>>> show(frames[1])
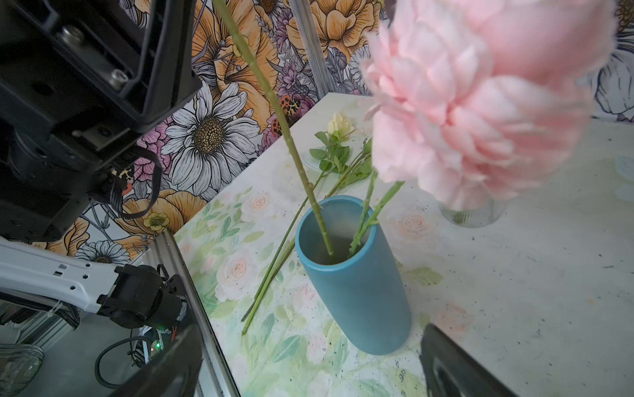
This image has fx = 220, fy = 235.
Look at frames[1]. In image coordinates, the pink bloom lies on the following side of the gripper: right.
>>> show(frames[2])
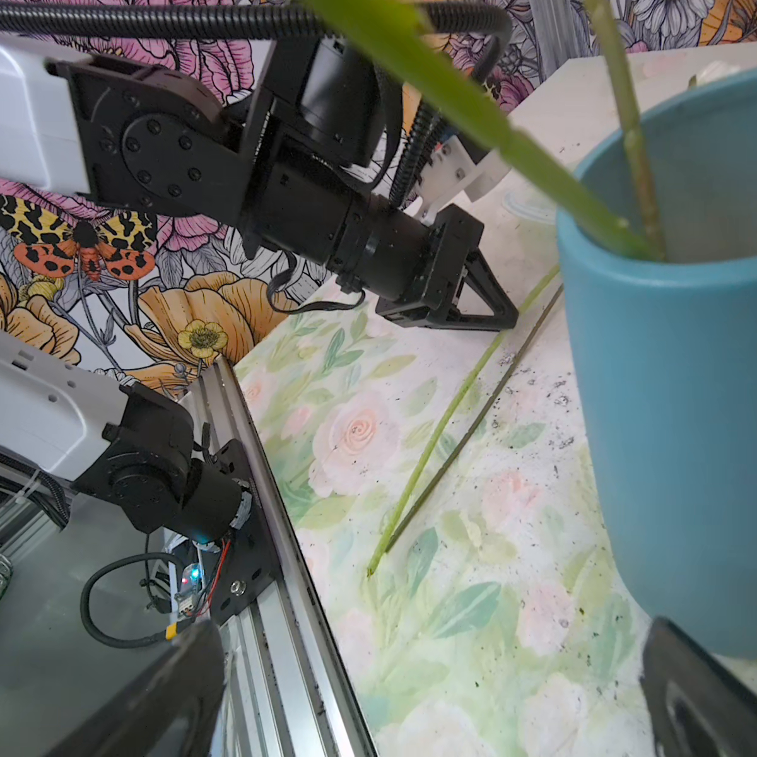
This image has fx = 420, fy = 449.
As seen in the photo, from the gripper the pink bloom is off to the right.
